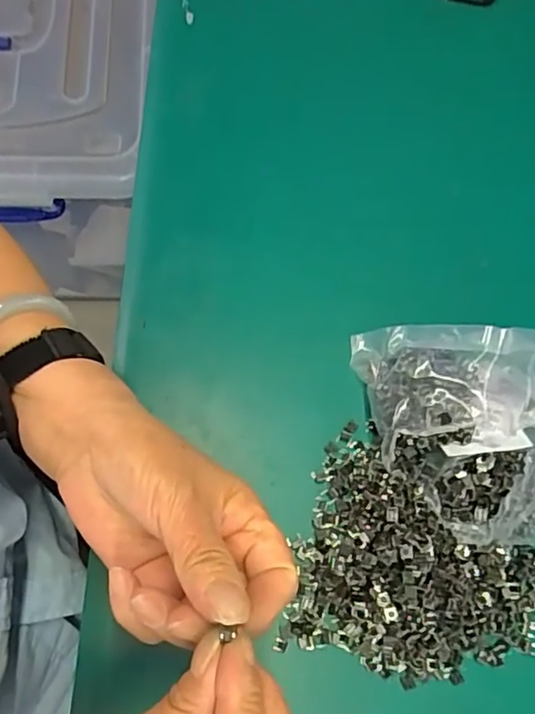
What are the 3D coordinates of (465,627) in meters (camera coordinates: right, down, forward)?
(0.102, 0.149, 0.314)

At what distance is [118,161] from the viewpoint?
84.0 cm

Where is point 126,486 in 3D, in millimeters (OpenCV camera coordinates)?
(-61, 57, 238)

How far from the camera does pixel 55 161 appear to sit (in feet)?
2.744

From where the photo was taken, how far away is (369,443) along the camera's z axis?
0.355m

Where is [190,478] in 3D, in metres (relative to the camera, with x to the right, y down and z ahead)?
(-0.034, 0.054, 0.243)

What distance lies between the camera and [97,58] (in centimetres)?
91.7

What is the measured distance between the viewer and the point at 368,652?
0.305 meters

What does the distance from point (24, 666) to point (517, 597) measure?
317 mm

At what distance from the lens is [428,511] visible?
335 millimetres

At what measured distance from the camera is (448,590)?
1.021 feet

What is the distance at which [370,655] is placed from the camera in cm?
30.5

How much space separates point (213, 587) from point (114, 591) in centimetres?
4.8

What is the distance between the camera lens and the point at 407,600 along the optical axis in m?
0.307
